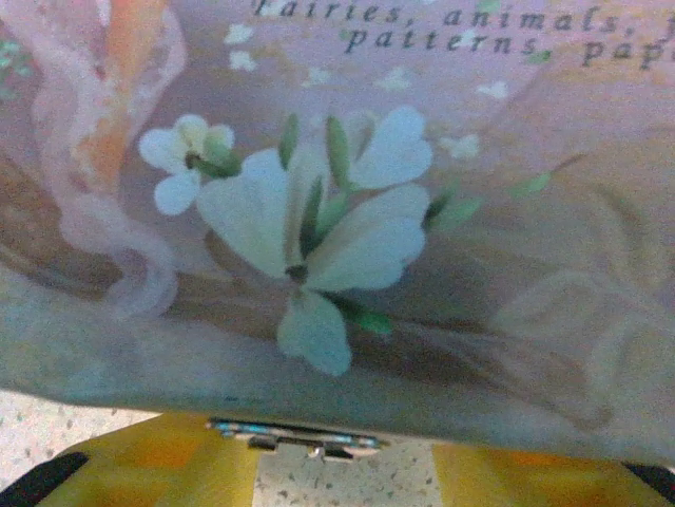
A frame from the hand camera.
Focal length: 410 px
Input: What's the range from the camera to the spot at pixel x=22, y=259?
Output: Approximately 5.9 cm.
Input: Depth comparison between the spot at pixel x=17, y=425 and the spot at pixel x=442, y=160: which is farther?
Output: The spot at pixel x=17, y=425.
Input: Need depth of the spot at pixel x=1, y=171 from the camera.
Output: Approximately 6.2 cm.
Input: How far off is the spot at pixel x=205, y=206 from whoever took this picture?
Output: Approximately 6.0 cm.
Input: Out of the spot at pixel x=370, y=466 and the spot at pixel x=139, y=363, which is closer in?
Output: The spot at pixel x=139, y=363.
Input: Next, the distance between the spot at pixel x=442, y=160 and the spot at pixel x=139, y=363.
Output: Approximately 5.1 cm.
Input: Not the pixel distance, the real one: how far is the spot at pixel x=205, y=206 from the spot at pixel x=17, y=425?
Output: Approximately 11.9 cm.
